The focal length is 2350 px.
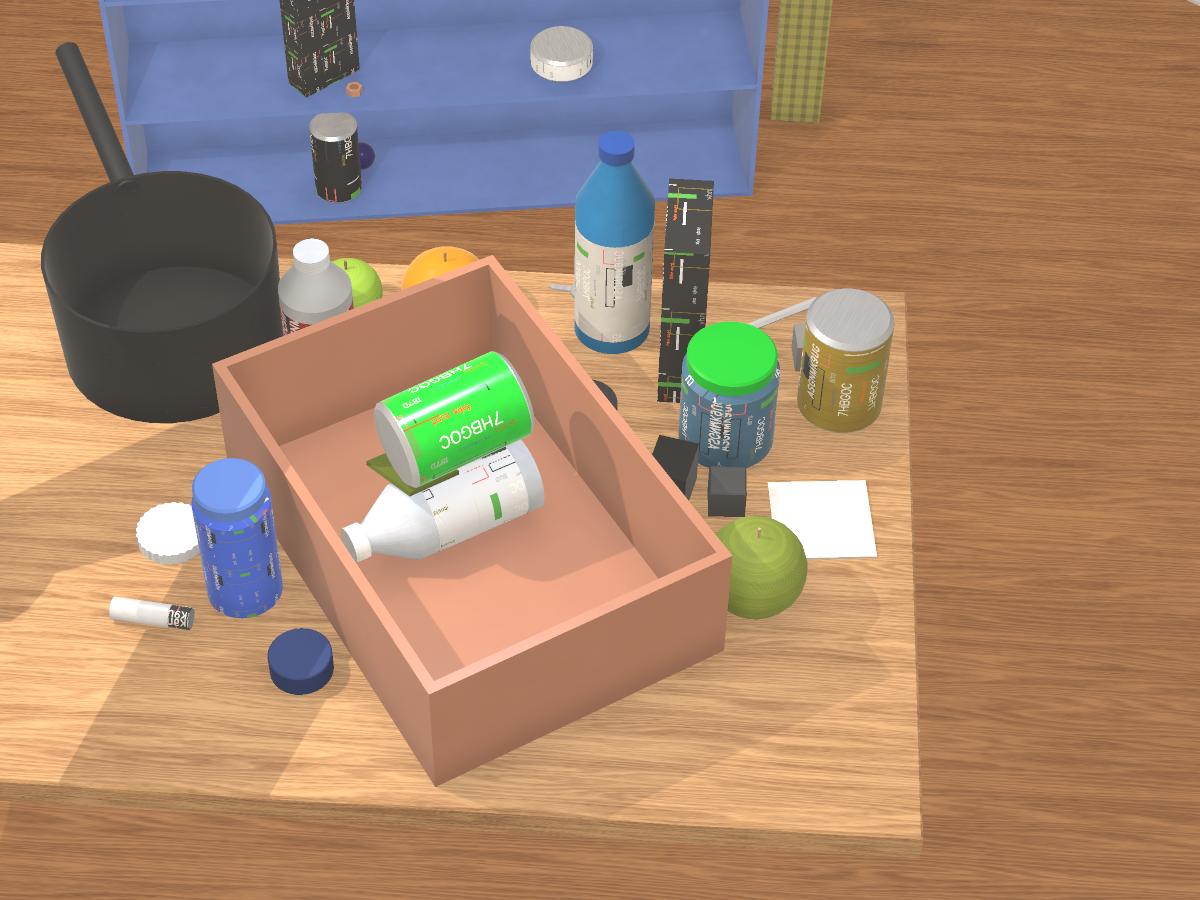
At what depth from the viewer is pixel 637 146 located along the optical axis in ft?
11.211

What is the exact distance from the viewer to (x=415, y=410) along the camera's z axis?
6.012 ft

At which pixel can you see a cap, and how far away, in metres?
(168, 534), 1.934 metres

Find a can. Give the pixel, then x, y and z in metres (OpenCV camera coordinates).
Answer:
(845,360), at (0.205, -0.075, 1.962)

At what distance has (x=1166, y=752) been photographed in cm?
273.3

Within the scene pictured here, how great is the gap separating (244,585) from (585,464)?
30.8cm

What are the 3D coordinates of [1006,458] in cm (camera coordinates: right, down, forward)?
(52.4, 1.1, 303.3)

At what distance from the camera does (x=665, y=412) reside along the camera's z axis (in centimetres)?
204.8

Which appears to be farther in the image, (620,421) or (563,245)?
(563,245)

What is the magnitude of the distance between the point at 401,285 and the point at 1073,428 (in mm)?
1269

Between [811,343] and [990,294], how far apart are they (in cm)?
131.5

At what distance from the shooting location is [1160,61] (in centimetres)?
357.4

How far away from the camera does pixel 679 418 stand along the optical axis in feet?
6.573

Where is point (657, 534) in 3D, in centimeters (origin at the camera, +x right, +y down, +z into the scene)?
(4.6, 6.8, 188.5)

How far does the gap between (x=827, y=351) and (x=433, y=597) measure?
1.268ft

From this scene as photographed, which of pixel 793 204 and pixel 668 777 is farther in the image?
pixel 793 204

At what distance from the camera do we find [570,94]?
3189 millimetres

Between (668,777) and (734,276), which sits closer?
(668,777)

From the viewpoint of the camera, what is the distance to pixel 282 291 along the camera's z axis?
6.551 ft
